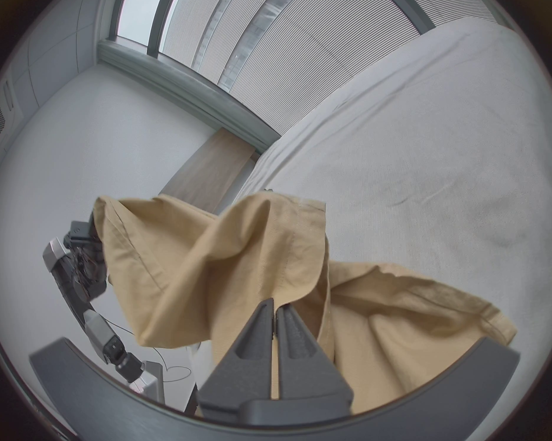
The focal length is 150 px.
**What depth does the camera see pixel column 408, row 233 at?**
Around 12.4cm.

**How far off is pixel column 220, row 179 from whoever took this picture?**
Around 111.7cm.

**Please give distance of pixel column 231, row 140 from pixel column 192, row 121.**
Around 44.2cm.

**Which has more distance from the camera: pixel column 337, row 231 or pixel column 273, row 142?**
Pixel column 273, row 142.

**How much more distant than pixel column 292, row 158 is pixel column 192, row 121?**
Around 60.5cm.

**What distance is pixel column 231, row 140 from the camera at?**
Around 125.0cm.

**Could you tell me how far apart pixel column 292, row 158 and pixel column 408, row 233 really are?**
Around 50.9cm.

